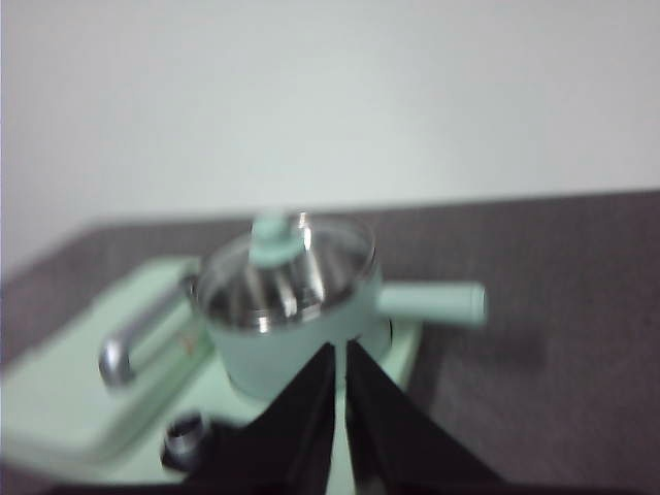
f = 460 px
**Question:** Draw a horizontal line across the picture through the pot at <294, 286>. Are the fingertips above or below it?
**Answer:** Below

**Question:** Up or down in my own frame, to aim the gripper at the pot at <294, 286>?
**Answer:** Down

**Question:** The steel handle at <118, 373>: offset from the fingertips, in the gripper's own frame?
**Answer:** 0.174 m left, 0.156 m down, 0.204 m forward

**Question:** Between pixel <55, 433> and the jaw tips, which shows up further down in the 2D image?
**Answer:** Pixel <55, 433>

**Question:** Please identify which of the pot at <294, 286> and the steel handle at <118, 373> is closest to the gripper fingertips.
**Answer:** The pot

